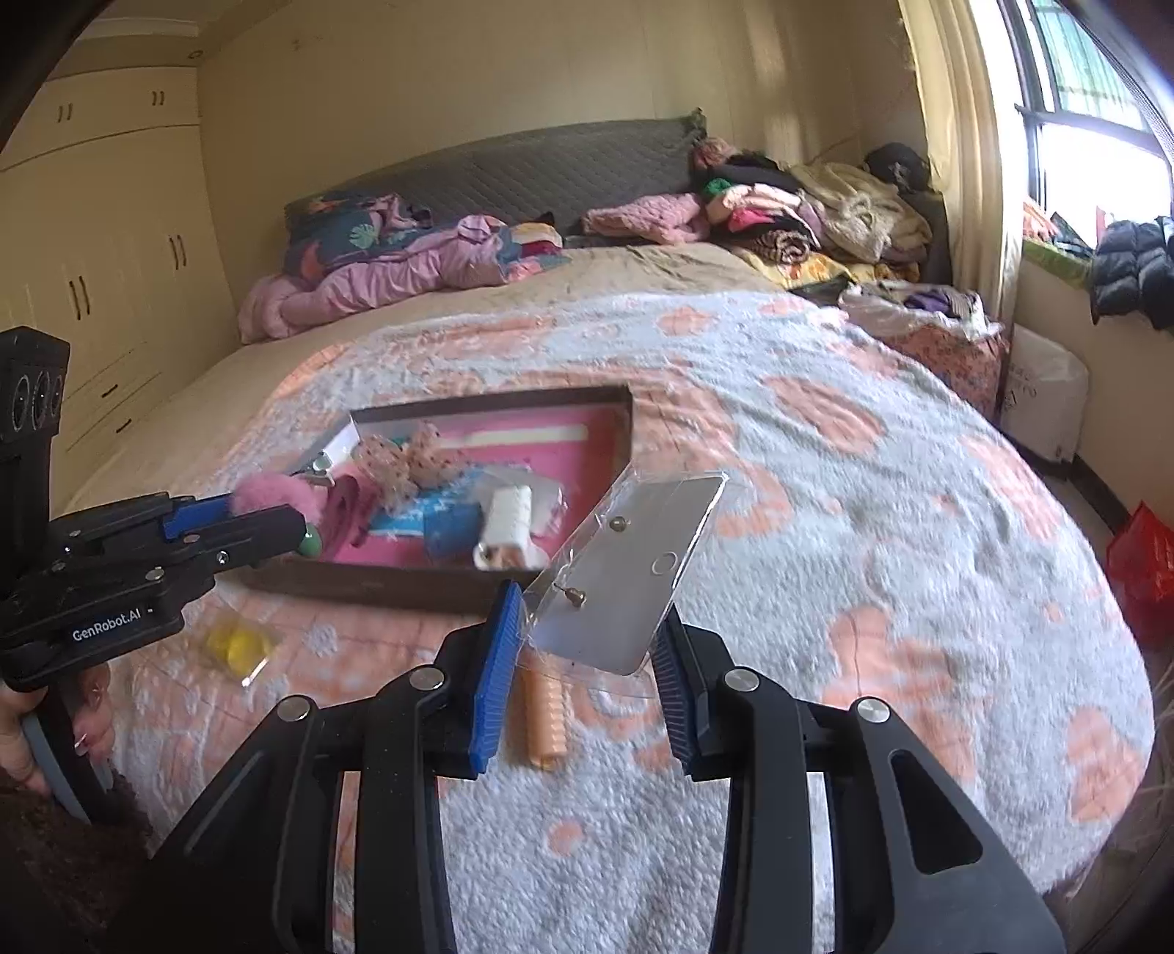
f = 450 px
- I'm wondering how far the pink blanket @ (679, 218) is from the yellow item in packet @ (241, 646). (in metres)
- about 1.731 m
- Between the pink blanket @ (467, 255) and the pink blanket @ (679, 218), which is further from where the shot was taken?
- the pink blanket @ (679, 218)
